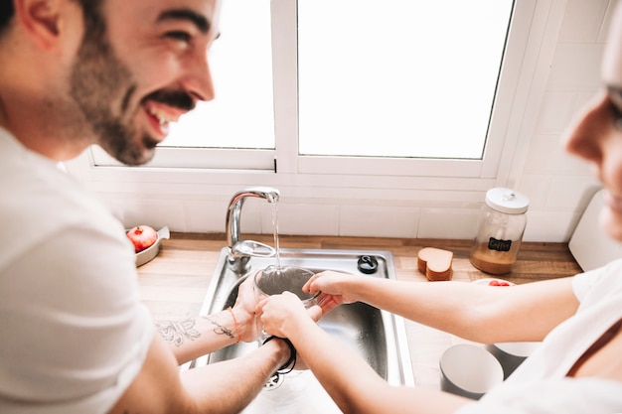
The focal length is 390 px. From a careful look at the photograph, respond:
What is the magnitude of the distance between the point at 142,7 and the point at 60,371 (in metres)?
0.40

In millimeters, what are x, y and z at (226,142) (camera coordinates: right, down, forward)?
(-264, -200, 1223)

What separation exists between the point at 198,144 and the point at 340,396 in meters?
0.86

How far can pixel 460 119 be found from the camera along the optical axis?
1156 millimetres

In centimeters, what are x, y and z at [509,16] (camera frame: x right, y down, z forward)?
(50, -48, 100)

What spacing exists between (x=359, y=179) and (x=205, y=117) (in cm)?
50

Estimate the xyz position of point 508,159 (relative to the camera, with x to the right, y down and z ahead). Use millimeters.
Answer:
(571, -138, 1141)

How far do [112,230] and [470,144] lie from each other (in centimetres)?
104

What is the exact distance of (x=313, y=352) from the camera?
29.8 inches

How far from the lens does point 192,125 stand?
120 cm

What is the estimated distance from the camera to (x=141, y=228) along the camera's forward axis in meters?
1.19

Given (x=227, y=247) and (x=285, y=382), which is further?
(x=227, y=247)

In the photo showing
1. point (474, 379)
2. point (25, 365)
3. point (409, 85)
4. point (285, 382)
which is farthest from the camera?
point (409, 85)

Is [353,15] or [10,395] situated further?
[353,15]

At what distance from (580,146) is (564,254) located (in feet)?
3.09

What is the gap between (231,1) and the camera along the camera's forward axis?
103 cm

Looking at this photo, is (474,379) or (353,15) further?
(353,15)

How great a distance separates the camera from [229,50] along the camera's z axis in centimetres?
109

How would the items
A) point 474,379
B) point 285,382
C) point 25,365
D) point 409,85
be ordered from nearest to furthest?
point 25,365, point 474,379, point 285,382, point 409,85

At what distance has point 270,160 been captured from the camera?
3.96 ft

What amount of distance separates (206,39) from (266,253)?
2.27 ft

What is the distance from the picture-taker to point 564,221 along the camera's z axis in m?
1.20

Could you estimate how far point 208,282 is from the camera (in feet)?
3.61
